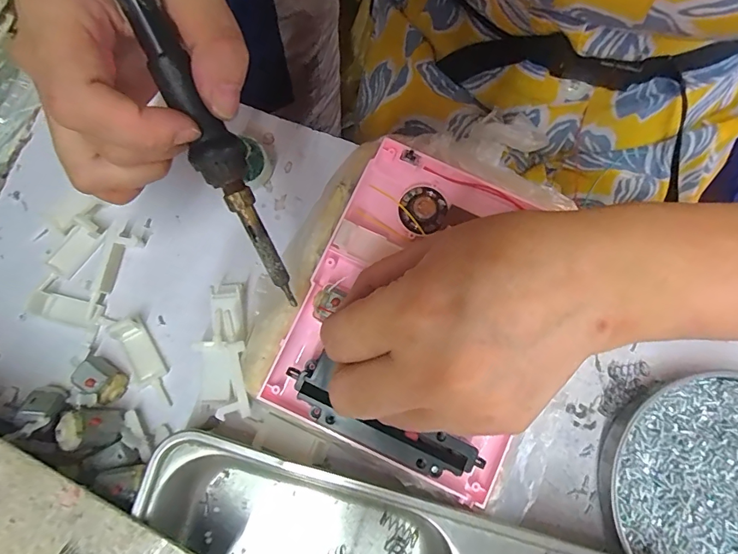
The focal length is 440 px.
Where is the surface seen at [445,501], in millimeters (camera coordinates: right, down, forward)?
(40, 117, 227)

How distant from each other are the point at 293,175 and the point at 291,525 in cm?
21.7

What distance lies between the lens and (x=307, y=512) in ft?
0.839

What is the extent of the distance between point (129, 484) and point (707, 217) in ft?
0.970

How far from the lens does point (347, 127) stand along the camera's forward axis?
0.983 m

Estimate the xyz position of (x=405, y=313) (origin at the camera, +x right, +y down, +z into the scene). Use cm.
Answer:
(1.3, 1.2, 14.8)

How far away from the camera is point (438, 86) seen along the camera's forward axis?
14.66 inches

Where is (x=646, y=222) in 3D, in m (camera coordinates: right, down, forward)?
(0.105, -0.021, 0.165)

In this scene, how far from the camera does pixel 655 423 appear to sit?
0.253 m

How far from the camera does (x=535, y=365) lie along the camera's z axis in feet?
0.513

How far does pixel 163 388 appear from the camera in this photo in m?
0.270

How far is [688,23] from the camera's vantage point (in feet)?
0.699

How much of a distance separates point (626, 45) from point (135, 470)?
0.393m

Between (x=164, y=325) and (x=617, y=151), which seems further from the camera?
(x=617, y=151)

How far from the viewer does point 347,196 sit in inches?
9.77

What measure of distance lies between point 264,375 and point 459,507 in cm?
12.3

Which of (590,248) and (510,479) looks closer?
(590,248)

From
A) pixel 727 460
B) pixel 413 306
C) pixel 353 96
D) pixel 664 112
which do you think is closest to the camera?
pixel 413 306

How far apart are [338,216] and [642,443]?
0.702 ft

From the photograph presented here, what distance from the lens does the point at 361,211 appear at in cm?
26.1

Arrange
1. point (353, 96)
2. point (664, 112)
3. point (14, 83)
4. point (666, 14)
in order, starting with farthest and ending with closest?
point (353, 96) > point (664, 112) > point (14, 83) > point (666, 14)

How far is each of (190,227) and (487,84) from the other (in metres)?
0.256

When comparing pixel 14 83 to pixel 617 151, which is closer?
pixel 14 83
